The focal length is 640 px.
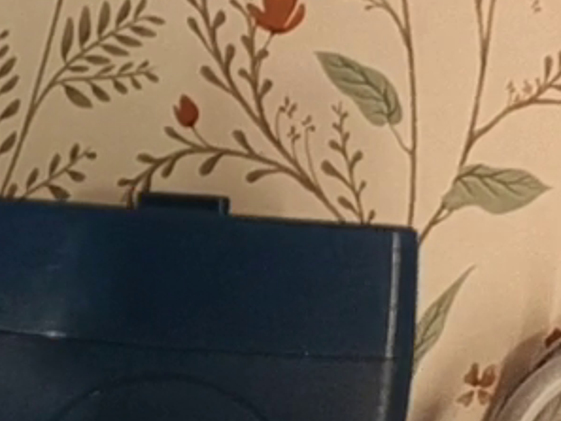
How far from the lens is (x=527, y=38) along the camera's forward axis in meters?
0.157

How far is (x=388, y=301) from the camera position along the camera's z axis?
7.5cm

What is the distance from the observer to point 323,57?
14.5 centimetres

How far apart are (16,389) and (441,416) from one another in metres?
0.108

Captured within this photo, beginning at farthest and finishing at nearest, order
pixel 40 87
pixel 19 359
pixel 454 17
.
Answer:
pixel 454 17 → pixel 40 87 → pixel 19 359

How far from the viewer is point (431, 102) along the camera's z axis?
5.89 inches

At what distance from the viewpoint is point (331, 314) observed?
0.074 meters

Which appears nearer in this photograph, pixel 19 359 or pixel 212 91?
pixel 19 359

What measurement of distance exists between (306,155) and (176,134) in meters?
0.029

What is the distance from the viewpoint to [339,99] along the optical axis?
145mm

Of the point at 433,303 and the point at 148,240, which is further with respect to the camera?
the point at 433,303

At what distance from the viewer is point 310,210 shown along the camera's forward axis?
0.142 m

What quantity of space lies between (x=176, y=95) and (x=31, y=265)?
0.076 metres

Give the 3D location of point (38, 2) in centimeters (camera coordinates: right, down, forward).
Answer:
(-5.3, -4.7, 13.2)

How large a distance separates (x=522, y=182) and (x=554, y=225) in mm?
14

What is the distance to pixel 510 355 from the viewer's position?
0.150 meters

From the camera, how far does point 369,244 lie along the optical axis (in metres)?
0.075

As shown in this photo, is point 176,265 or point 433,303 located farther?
point 433,303

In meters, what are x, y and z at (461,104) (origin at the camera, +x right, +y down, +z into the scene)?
(0.044, -0.025, 0.151)

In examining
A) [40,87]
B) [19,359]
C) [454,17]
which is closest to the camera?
[19,359]

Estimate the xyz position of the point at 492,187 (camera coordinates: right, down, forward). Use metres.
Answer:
(0.052, -0.005, 0.152)

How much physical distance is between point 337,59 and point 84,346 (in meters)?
0.098
